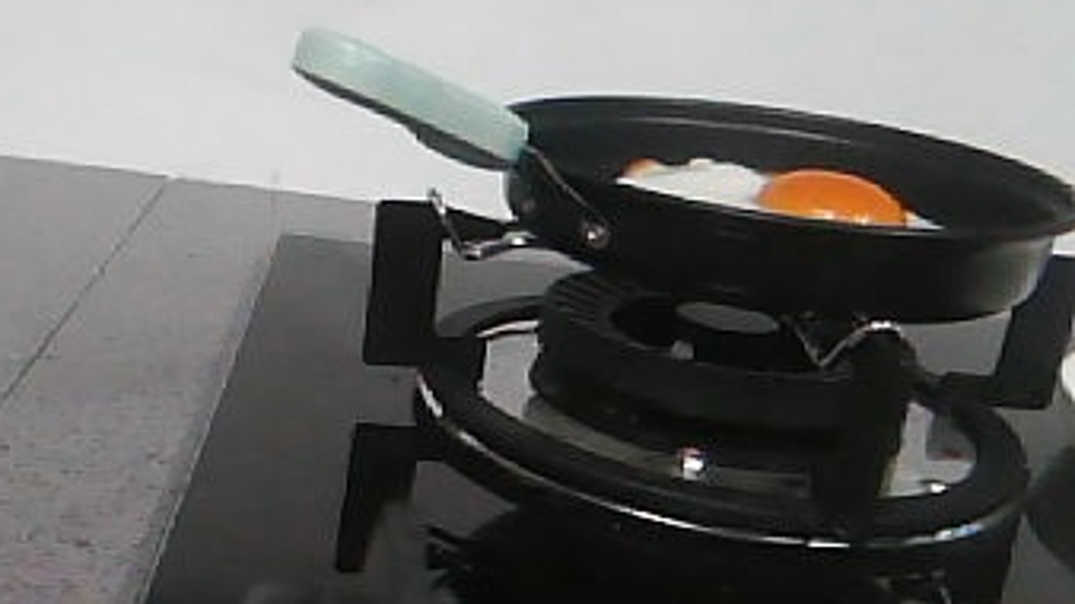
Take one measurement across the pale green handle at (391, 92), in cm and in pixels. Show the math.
Real size ≈ 6.1 cm
Opposite edges: (297, 50), (520, 151)
Size in pixels = √((520 - 297)² + (151 - 50)²) = 245 px
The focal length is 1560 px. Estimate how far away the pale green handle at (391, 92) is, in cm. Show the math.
Depth = focal length × real size / size in pixels = 1560 × 6.1 / 245 = 38.8 cm
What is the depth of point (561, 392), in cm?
44.4
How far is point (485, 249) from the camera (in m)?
0.439
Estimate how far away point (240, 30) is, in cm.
71.5
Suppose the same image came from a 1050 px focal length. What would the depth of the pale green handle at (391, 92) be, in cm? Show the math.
Depth = focal length × real size / size in pixels = 1050 × 6.1 / 245 = 26.1 cm
